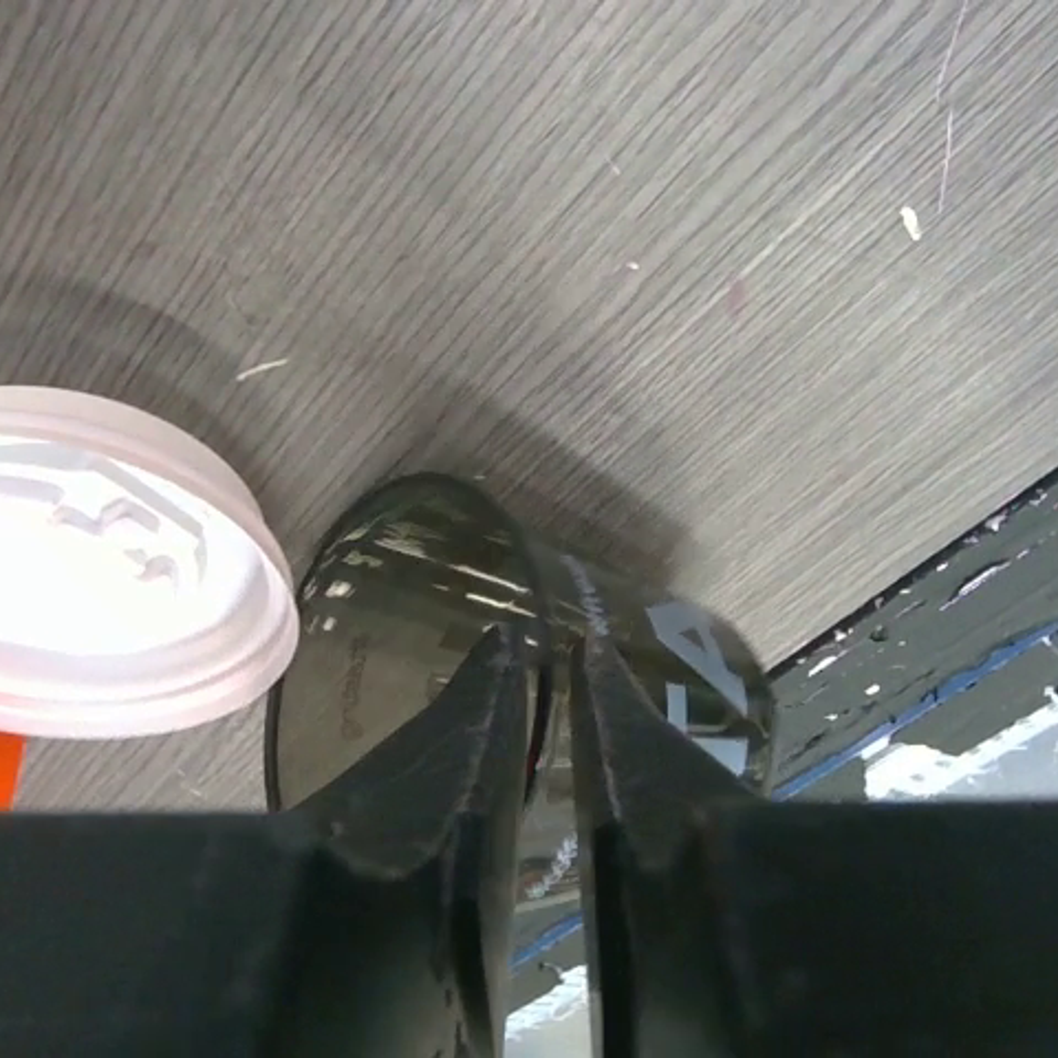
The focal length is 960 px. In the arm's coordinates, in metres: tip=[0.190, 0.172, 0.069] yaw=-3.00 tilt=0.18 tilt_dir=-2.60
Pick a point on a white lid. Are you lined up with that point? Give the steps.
White lid: at (16, 556)
Going straight down, the gripper lands at: (497, 409)
Gap right in the picture: about -0.100 m
Gap up in the picture: about -0.019 m
Picture right, in the arm's axes = (cos(yaw), sin(yaw)) = (cos(-3.00), sin(-3.00)) = (-0.990, -0.141)
Picture up, in the arm's axes = (-sin(yaw), cos(yaw)) = (0.141, -0.990)
Move = gap right * picture right + gap up * picture up = -0.100 * (-0.990, -0.141) + (-0.019) * (0.141, -0.990) = (0.096, 0.033) m
New position = tip + move = (0.190, 0.172) + (0.096, 0.033) = (0.286, 0.205) m
Distance to move = sqrt(0.096^2 + 0.033^2) = 0.102 m
Lined up (within 0.02 m)? 0.102 >= 0.02, so no
